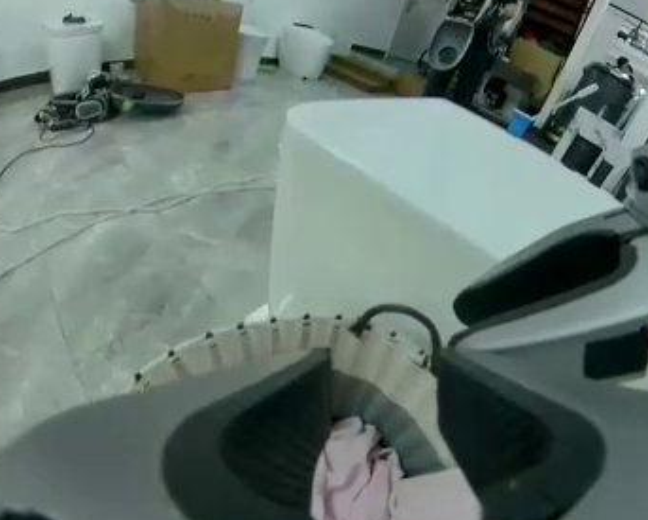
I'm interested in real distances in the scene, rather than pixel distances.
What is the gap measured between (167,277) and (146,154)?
0.742m

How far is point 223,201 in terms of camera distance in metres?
1.094

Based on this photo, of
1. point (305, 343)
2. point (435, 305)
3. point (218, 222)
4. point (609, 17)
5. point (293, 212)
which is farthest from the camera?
point (609, 17)

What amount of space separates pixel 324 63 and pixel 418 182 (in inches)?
120.35

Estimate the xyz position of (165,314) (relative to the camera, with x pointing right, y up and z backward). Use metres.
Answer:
(-0.418, -0.150, -0.744)

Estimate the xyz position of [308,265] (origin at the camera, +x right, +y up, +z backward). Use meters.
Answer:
(-0.026, -0.010, -0.491)

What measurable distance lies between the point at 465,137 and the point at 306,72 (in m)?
2.730

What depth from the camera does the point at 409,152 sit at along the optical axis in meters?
0.391

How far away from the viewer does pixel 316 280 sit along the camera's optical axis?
495mm

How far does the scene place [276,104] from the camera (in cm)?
192.1

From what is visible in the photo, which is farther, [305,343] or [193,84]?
[193,84]

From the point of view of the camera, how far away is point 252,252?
94.6cm

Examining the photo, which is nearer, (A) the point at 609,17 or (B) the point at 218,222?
(B) the point at 218,222

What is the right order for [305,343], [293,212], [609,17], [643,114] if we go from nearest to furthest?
[305,343] → [293,212] → [643,114] → [609,17]

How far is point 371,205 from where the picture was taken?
336 millimetres

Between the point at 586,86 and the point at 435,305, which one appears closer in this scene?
the point at 435,305

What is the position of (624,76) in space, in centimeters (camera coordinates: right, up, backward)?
(285.2, 171.4, -140.9)

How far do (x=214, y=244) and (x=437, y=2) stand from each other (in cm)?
527.0

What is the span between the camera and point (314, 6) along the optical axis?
2513 millimetres

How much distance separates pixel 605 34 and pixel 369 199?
4.756 m

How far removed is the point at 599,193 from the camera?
54.4 centimetres

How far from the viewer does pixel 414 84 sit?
9.119 ft

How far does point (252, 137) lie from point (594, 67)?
329.6 cm
